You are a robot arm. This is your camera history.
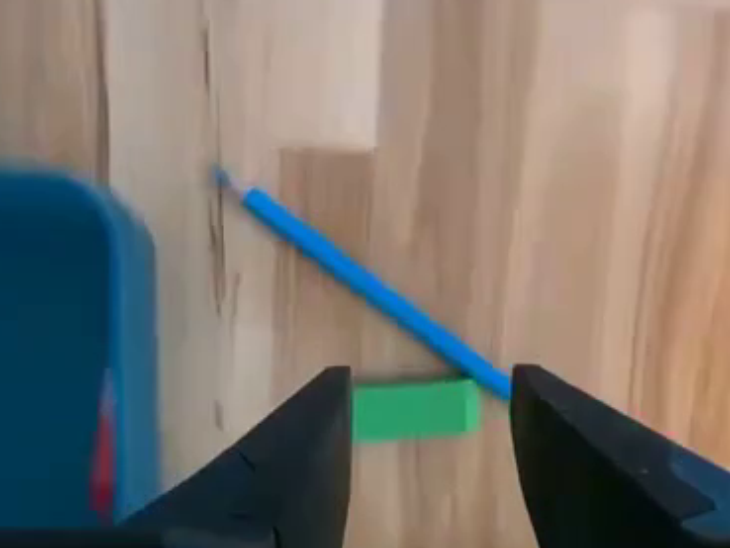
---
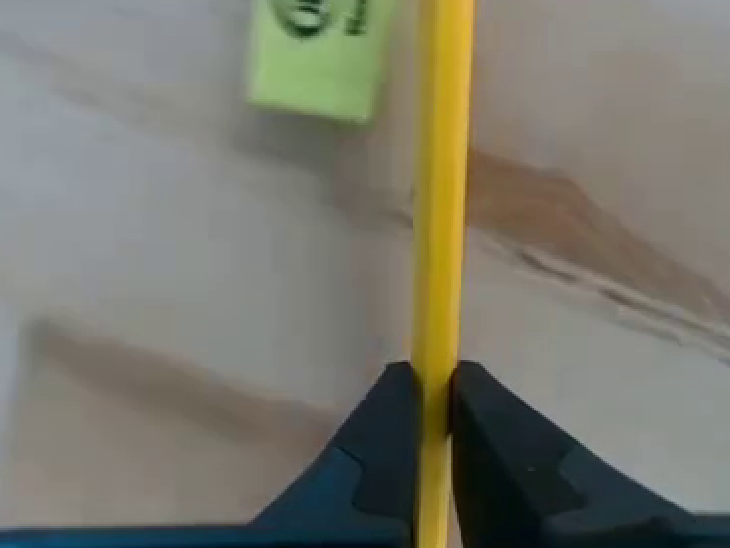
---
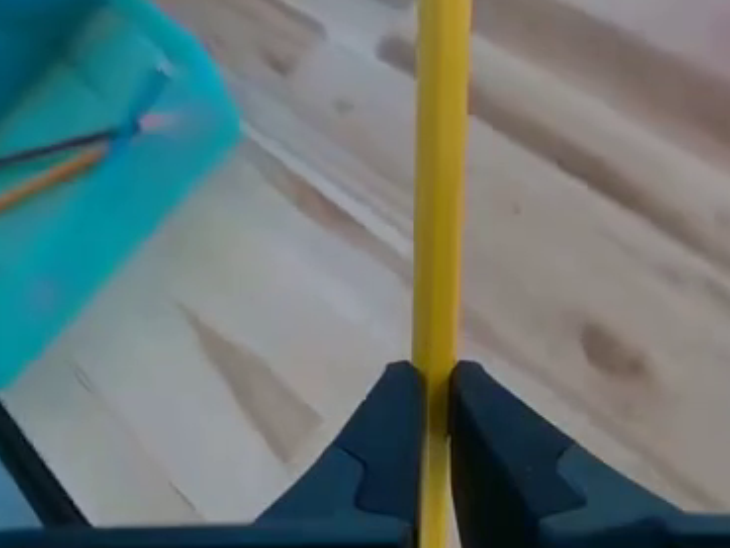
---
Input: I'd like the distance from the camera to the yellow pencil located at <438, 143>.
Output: about 4 inches
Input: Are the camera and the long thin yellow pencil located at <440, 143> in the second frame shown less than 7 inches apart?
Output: yes
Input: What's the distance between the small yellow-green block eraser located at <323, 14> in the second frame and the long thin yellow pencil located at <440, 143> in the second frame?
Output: about 1 inch
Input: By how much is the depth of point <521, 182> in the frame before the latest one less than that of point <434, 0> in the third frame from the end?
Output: 4 inches
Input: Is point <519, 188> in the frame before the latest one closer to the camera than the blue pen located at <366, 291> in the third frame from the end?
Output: yes
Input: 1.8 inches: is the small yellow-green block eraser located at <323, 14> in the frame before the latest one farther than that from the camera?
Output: yes
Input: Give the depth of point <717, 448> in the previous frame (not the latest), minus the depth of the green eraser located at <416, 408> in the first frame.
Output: -4 inches
